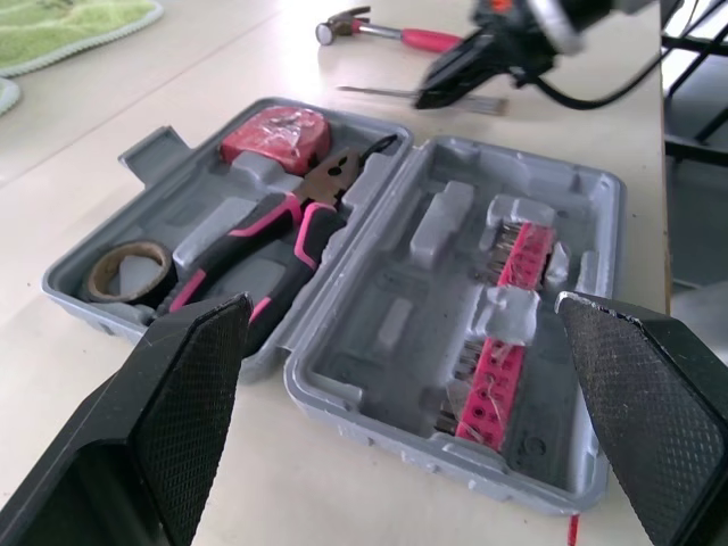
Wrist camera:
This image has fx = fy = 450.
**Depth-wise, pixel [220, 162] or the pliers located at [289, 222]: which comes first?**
The pliers located at [289, 222]

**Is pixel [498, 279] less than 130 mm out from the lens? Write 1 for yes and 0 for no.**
0

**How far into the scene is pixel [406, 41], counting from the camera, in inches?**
Around 16.9 in

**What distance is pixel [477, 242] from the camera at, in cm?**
Around 24.0 cm

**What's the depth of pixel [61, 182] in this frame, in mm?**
Around 286 mm

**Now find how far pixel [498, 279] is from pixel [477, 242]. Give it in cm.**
Around 2.9 cm

